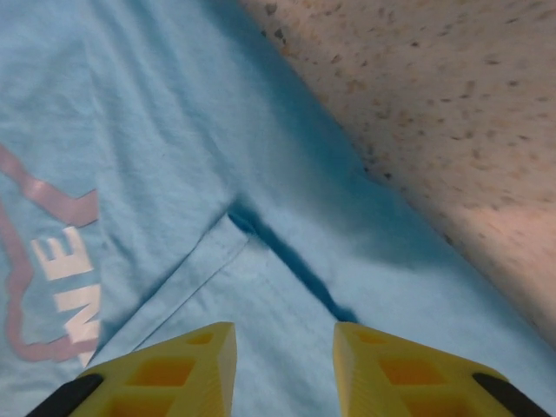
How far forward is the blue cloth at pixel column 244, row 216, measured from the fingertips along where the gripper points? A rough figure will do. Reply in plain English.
The gripper's remaining advance to be level with the blue cloth at pixel column 244, row 216 is 6 cm.
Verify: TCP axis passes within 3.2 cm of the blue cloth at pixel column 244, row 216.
yes
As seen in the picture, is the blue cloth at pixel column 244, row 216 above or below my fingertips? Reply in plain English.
In the picture, the blue cloth at pixel column 244, row 216 is above the fingertips.
